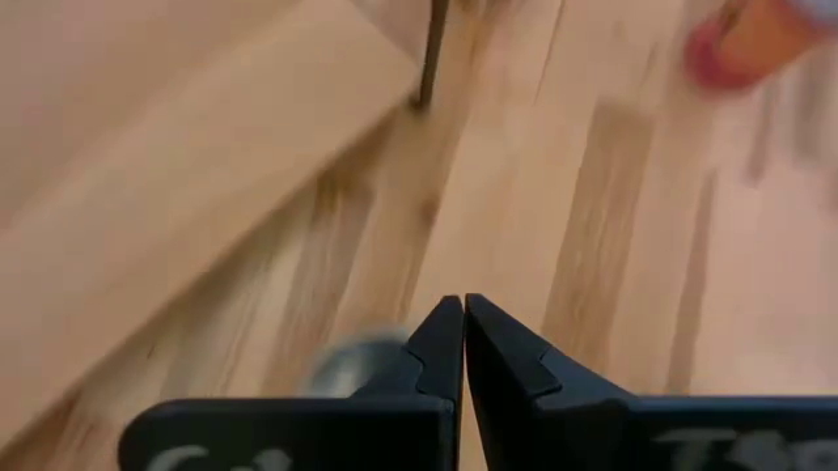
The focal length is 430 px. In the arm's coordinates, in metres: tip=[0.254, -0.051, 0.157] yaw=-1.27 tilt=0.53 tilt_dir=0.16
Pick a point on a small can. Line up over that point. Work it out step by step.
Small can: pixel (757, 33)
Where the gripper would land: (418, 315)
Offset right in the picture: about 0.215 m
Offset up in the picture: about 0.177 m
Picture right, in the arm's axes = (cos(yaw), sin(yaw)) = (cos(-1.27), sin(-1.27)) = (0.296, -0.955)
Picture up, in the arm's axes = (-sin(yaw), cos(yaw)) = (0.955, 0.296)
Move = offset right * picture right + offset up * picture up = 0.215 * (0.296, -0.955) + 0.177 * (0.955, 0.296) = (0.233, -0.153) m
New position = tip + move = (0.254, -0.051) + (0.233, -0.153) = (0.487, -0.204) m
Length of the move = sqrt(0.233^2 + (-0.153)^2) = 0.279 m
Lined up to begin with (within 0.02 m)? 0.279 >= 0.02, so no
